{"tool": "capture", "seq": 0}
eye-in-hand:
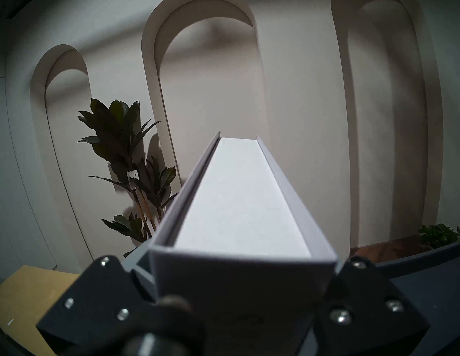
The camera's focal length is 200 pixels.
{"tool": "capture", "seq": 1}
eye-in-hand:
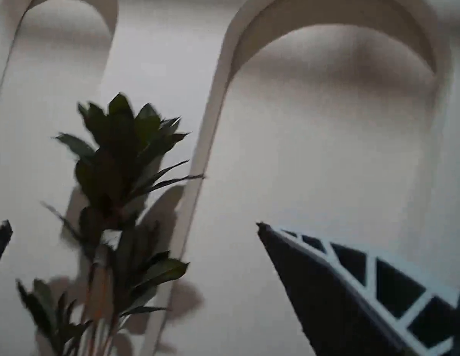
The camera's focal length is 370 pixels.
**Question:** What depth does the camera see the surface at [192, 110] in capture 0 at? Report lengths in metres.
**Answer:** 1.51

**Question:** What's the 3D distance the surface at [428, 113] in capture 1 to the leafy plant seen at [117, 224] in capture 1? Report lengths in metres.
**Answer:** 1.21

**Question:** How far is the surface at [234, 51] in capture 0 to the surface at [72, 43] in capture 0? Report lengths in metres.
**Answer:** 1.31

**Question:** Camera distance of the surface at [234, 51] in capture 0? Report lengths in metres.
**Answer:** 1.34

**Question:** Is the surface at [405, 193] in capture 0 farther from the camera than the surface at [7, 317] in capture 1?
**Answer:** No.

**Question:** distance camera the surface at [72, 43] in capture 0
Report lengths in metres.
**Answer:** 1.28

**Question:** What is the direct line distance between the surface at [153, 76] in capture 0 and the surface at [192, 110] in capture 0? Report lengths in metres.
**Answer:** 0.38

